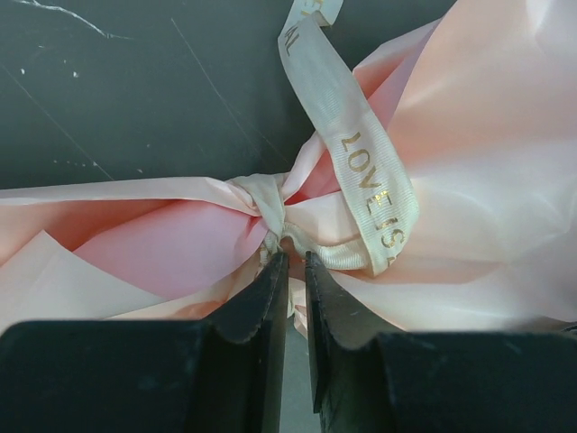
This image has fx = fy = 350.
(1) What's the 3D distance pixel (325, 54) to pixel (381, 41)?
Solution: 7.5 cm
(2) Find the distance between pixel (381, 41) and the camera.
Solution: 20.6 cm
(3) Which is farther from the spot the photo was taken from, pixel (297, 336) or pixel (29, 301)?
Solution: pixel (297, 336)
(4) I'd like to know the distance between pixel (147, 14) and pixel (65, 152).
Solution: 7.9 cm
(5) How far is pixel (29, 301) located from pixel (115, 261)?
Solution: 2.5 cm
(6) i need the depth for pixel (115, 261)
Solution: 11.3 cm
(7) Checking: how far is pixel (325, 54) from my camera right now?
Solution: 15.0 cm
